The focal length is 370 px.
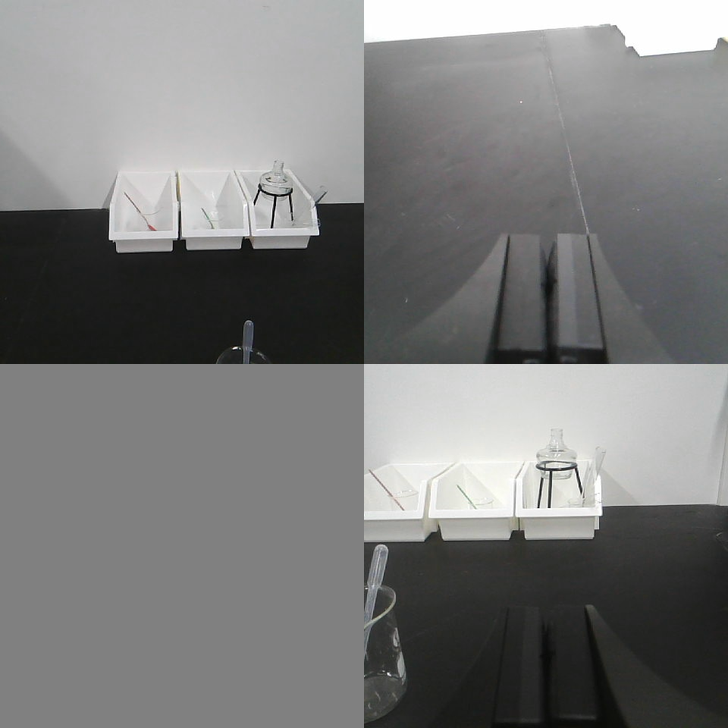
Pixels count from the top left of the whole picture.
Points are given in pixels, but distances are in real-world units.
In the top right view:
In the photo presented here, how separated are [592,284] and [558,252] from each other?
1.4cm

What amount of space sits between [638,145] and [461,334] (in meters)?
0.358

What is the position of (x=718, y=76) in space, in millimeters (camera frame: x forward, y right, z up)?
(526, 245, 151)

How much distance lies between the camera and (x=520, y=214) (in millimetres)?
329

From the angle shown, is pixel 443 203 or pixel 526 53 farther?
pixel 526 53

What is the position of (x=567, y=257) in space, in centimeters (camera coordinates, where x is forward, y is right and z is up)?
(9.8, 0.6, -2.0)

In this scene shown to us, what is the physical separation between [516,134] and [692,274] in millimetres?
252

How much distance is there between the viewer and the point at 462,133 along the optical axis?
453 millimetres

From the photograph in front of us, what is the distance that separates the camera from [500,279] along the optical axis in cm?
9.0

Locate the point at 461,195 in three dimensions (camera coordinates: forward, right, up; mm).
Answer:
(358, -80, -12)

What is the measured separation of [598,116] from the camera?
0.460 metres

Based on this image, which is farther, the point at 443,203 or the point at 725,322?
the point at 443,203

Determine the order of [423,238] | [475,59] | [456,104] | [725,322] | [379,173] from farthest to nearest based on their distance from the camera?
[475,59]
[456,104]
[379,173]
[423,238]
[725,322]

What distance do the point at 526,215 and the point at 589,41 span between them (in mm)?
481

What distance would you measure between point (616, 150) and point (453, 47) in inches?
18.03

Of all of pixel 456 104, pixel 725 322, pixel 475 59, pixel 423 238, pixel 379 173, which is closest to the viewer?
pixel 725 322

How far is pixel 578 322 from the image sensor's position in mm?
77

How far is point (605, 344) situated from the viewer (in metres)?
0.071

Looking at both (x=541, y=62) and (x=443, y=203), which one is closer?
(x=443, y=203)

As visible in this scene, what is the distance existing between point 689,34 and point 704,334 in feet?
1.646

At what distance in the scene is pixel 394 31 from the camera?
2.453 feet

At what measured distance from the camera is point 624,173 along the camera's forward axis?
1.198 ft

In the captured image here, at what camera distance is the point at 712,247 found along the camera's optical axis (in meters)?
0.288
